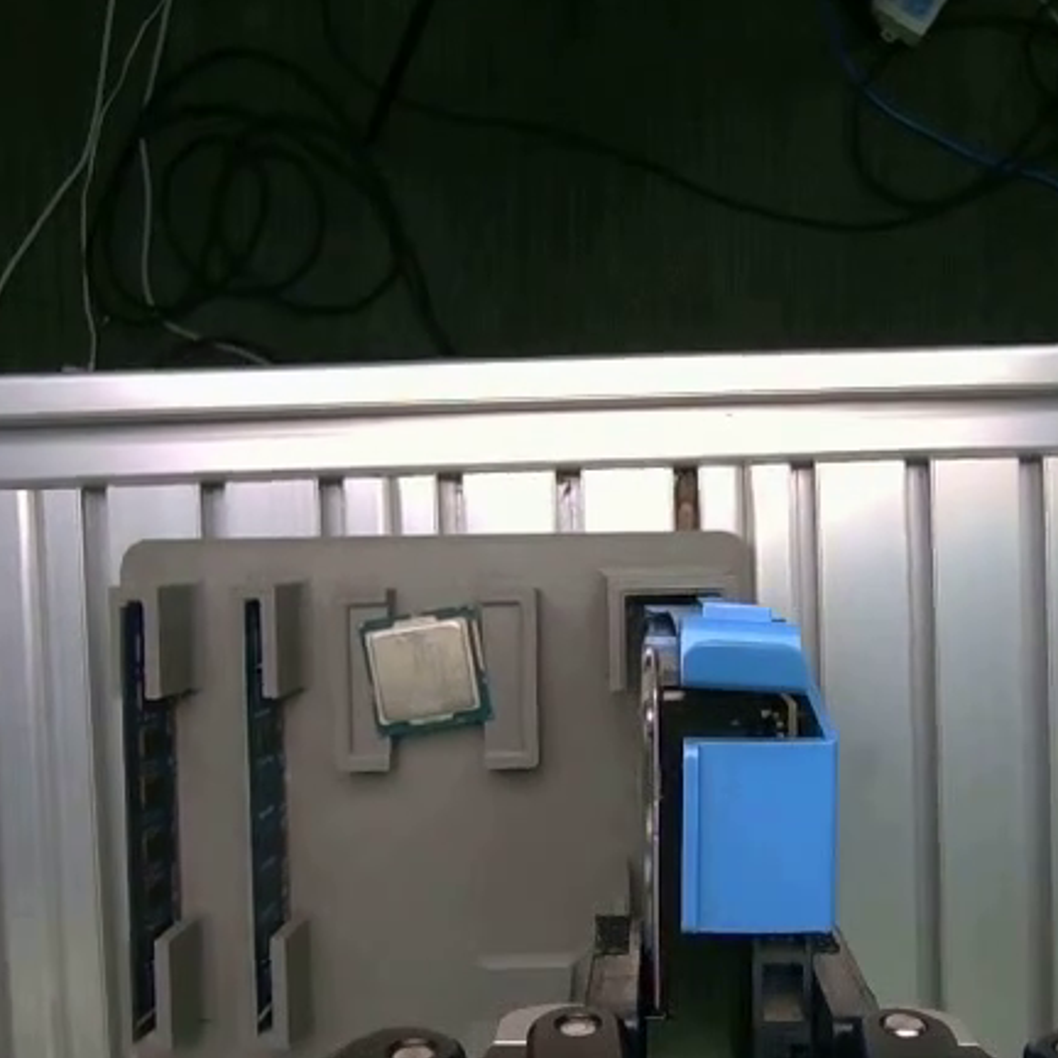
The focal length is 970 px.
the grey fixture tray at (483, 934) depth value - 323 millimetres
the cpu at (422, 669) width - 37 millimetres
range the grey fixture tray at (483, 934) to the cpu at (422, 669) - 93 millimetres
